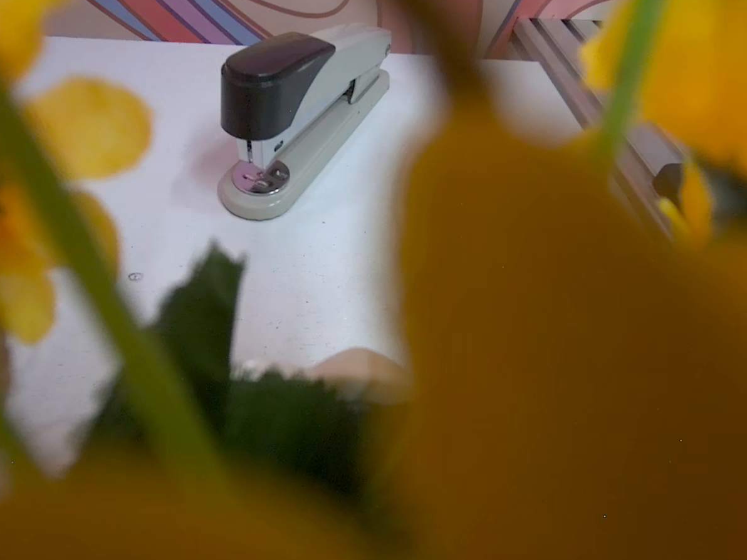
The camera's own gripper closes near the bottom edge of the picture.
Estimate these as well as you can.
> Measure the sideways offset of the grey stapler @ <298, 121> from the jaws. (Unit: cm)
1.4 centimetres left
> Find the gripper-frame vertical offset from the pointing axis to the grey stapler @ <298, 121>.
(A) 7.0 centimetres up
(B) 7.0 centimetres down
A
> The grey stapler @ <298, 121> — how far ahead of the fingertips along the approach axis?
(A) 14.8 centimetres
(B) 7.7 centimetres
A
